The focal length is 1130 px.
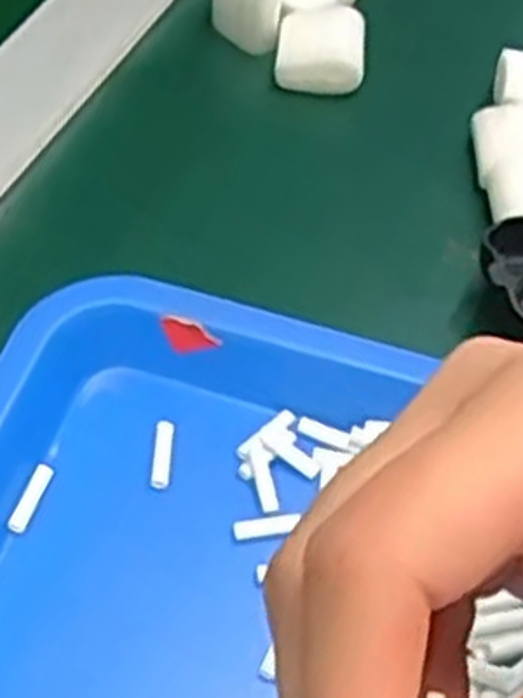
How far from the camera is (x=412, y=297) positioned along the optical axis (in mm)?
427

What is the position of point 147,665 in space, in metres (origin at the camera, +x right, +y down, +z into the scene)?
(-0.034, 0.093, 0.334)

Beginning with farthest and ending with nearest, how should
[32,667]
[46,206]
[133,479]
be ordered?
[46,206] > [133,479] > [32,667]

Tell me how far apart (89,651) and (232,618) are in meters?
0.04

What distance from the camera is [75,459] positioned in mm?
366

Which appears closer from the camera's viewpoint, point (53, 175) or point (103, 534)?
point (103, 534)

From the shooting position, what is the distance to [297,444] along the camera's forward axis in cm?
37.3

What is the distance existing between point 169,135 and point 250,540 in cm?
19.0

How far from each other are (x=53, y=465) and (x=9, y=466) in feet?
0.05

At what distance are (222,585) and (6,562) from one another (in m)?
0.07

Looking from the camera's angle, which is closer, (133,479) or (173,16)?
(133,479)

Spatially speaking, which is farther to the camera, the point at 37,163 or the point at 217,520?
the point at 37,163

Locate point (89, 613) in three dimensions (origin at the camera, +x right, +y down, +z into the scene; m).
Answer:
(-0.052, 0.079, 0.342)

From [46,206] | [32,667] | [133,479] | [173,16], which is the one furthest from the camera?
[173,16]

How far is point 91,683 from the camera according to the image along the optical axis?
33.0 cm

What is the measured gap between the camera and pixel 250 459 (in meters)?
0.37

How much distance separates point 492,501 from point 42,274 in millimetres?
302

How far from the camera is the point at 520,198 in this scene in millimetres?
442

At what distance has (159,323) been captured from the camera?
0.38m

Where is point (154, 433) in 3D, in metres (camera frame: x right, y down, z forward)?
(-0.035, 0.028, 0.371)

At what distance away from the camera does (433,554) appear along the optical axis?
14.3cm

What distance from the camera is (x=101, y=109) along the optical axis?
46.0 centimetres

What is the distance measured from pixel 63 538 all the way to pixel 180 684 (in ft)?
0.19
